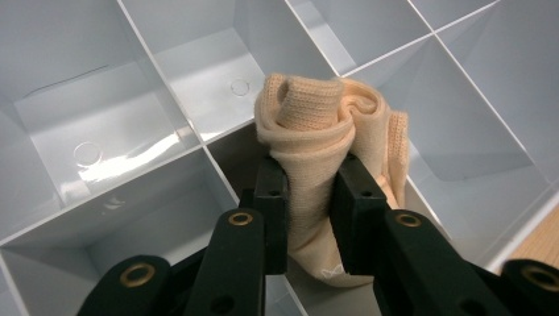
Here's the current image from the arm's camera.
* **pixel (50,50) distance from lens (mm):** 124
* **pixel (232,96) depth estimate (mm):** 164
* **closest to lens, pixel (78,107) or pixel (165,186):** pixel (165,186)
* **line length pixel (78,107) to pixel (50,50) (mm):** 29
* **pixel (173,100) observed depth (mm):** 106
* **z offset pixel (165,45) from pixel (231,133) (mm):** 59
